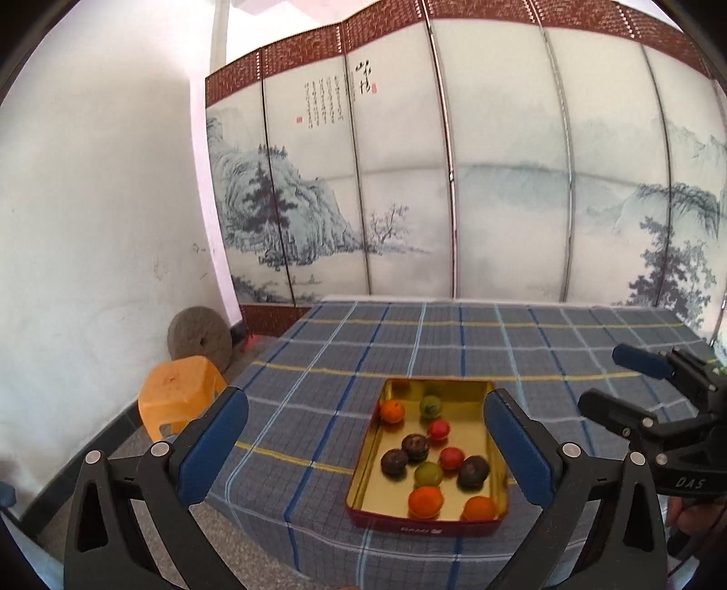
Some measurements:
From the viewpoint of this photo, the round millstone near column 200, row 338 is 58.7 inches away.
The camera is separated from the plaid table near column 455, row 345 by 22.7 inches.
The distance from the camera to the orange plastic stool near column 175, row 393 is 28.6 inches.
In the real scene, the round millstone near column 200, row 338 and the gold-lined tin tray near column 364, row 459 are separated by 60.7 inches, point to point.
